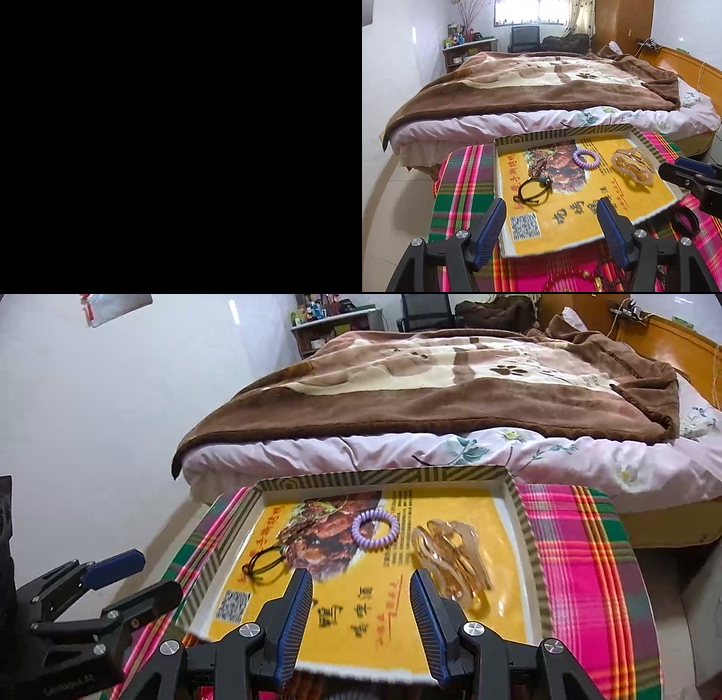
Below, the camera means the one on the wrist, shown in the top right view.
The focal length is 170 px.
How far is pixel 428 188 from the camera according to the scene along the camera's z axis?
2.824ft

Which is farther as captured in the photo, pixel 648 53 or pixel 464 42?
pixel 464 42

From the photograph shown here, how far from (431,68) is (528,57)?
1235mm

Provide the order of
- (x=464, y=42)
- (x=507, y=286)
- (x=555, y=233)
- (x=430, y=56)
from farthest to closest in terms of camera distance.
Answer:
(x=464, y=42), (x=430, y=56), (x=555, y=233), (x=507, y=286)

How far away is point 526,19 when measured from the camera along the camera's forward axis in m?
2.084

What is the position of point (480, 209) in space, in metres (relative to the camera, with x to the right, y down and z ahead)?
(-0.100, 0.099, 0.241)

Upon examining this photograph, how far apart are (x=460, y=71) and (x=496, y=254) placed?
0.939m

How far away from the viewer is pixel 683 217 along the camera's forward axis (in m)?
0.203

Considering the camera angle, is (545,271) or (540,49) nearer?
(545,271)

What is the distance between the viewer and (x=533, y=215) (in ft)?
0.758

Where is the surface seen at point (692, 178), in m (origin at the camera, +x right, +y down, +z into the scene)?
(0.134, 0.026, 0.103)

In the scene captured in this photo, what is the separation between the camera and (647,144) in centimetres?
32.8

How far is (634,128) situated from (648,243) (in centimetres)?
36.2

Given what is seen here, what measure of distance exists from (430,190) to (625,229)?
42.94 inches

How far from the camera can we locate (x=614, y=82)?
37.03 inches

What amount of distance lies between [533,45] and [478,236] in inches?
104.81

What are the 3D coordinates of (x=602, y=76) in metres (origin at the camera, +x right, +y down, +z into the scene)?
(0.409, -0.490, 1.041)

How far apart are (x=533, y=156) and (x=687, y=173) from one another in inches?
10.53

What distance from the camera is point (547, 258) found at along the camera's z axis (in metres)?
0.182

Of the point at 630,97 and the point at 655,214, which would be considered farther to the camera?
the point at 630,97

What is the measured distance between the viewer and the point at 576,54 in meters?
1.703

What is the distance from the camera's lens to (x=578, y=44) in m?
2.048

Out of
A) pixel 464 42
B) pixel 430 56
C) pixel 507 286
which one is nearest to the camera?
pixel 507 286
